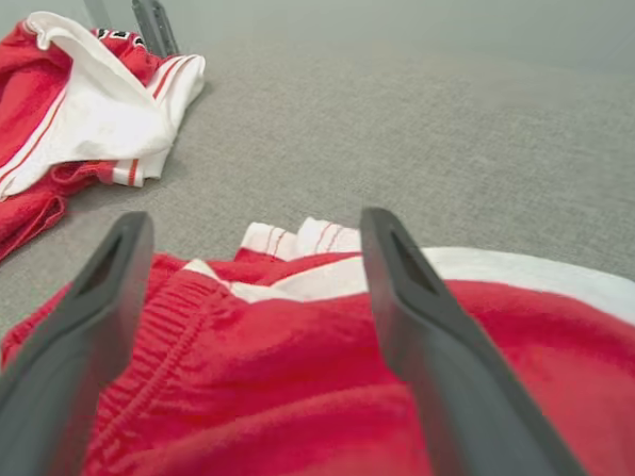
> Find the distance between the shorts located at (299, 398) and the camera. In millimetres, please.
136 millimetres
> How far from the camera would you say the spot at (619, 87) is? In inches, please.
12.3 inches
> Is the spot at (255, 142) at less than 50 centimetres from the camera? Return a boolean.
True
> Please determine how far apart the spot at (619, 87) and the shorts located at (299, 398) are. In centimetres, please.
27.6 centimetres
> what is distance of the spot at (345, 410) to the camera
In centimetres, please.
13.0 centimetres
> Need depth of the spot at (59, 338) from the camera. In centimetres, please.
7.4 centimetres
